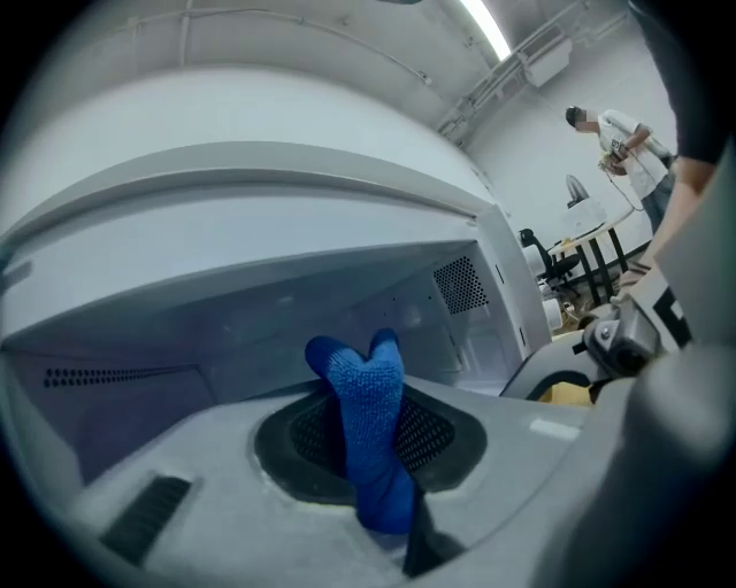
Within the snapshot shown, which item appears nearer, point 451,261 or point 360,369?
point 360,369

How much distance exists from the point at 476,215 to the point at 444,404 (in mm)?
209

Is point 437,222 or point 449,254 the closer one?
point 437,222

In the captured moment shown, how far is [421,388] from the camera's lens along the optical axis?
0.253 feet

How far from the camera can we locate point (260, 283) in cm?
5.3

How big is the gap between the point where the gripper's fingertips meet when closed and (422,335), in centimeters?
14.8

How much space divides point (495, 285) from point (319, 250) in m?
0.177

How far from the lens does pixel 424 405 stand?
2.51 inches

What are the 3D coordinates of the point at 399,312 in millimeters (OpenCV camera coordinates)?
(50, 34, 265)

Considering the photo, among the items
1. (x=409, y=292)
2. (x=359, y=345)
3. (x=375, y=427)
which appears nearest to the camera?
(x=375, y=427)

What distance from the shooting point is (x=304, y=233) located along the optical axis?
0.049 metres

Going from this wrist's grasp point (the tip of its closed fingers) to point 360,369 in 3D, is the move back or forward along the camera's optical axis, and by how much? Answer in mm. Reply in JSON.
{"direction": "back", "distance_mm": 42}

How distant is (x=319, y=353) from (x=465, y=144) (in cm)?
408.1

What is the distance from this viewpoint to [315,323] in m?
0.316

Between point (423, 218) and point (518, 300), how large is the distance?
0.534 ft

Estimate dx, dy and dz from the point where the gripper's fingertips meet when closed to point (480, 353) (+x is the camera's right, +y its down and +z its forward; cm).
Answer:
(12.5, 2.0, 6.8)

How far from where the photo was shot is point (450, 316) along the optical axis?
0.656ft

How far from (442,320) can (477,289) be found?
62 mm

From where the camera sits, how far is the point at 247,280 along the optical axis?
4.7 centimetres

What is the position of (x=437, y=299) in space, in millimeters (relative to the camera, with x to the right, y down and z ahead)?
(88, 10, 209)

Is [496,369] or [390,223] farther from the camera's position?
[496,369]

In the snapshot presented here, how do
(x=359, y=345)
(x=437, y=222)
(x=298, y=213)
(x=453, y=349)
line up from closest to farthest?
(x=298, y=213) < (x=437, y=222) < (x=453, y=349) < (x=359, y=345)

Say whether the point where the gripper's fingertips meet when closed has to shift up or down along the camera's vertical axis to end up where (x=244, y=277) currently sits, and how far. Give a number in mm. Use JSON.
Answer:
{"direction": "up", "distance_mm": 57}

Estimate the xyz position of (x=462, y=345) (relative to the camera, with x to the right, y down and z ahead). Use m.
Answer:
(0.117, 0.066, 0.193)

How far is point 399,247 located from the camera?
79 millimetres

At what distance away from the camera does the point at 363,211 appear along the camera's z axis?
6.9cm

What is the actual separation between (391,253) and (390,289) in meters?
0.189
